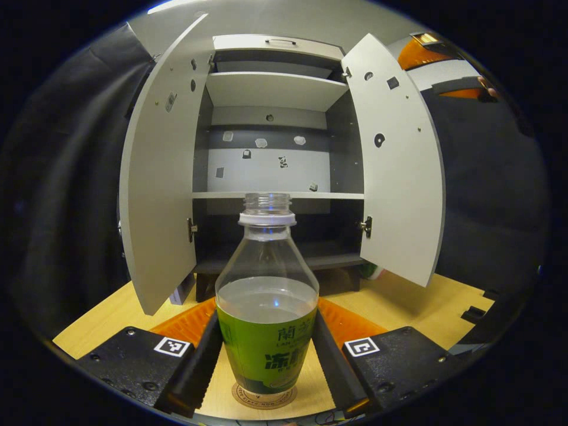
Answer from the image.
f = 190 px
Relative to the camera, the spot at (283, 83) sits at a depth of 50 cm.
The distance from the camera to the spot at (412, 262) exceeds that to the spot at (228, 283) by 21 cm.
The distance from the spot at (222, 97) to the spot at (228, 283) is 74 cm.
